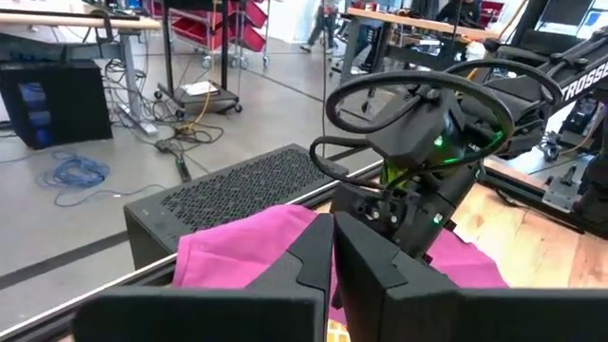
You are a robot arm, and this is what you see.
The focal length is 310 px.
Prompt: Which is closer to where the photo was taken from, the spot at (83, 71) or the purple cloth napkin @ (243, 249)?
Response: the purple cloth napkin @ (243, 249)

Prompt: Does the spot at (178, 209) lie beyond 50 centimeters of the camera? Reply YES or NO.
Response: YES

